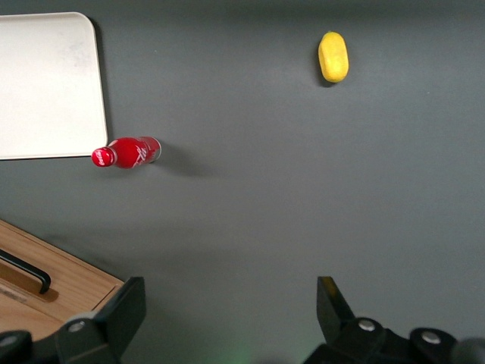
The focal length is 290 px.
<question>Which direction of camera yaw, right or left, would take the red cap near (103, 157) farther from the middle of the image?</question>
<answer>right</answer>
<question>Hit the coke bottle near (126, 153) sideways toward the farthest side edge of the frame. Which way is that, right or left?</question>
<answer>right</answer>
